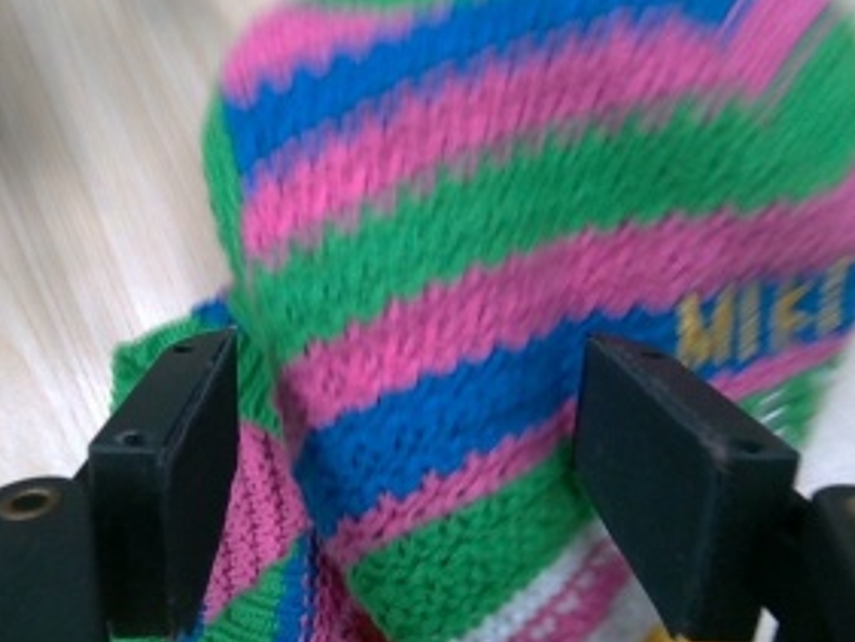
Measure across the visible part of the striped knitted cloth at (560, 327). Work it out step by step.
Physical size ≈ 13.5 cm
Endpoints: (165, 327), (853, 327)
Apparent size = 853 − 165 = 688 px
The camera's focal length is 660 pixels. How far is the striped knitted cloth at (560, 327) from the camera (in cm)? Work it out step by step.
Distance = focal length × physical size / apparent size = 660 × 13.5 / 688 = 13.0 cm
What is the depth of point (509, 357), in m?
0.09
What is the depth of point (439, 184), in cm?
11.5
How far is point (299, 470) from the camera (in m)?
0.10
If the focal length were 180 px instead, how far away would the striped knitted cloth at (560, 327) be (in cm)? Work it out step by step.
Distance = focal length × physical size / apparent size = 180 × 13.5 / 688 = 3.5 cm
